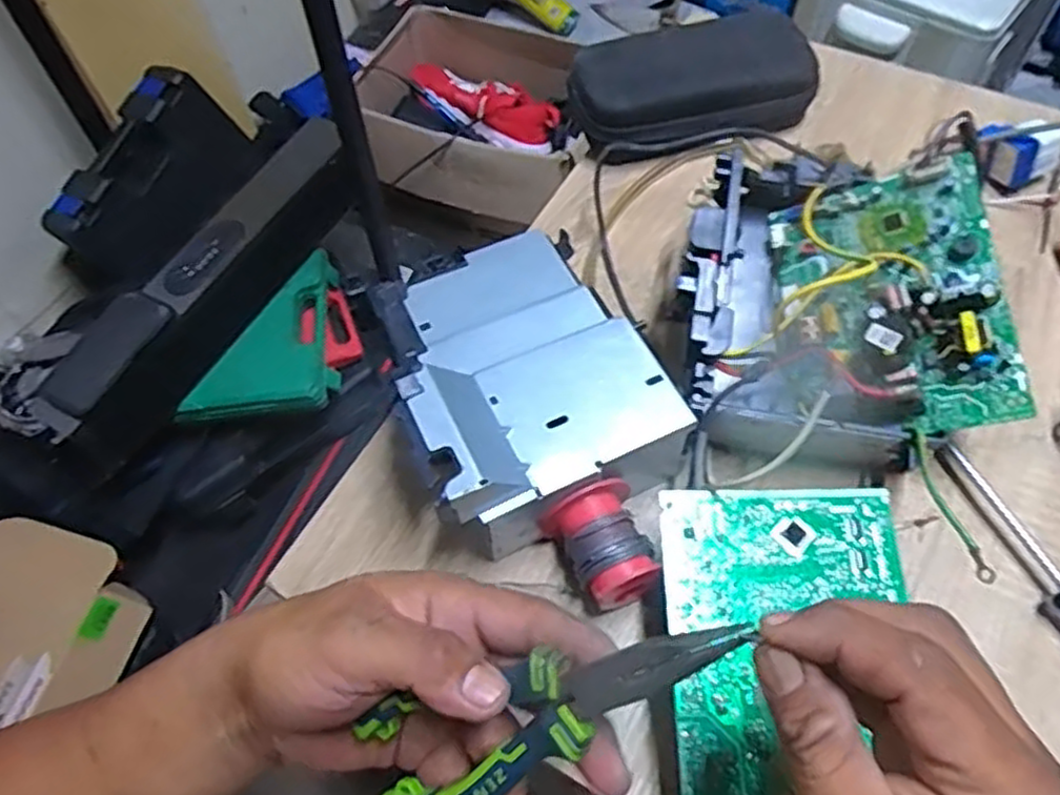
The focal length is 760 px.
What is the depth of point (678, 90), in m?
0.559
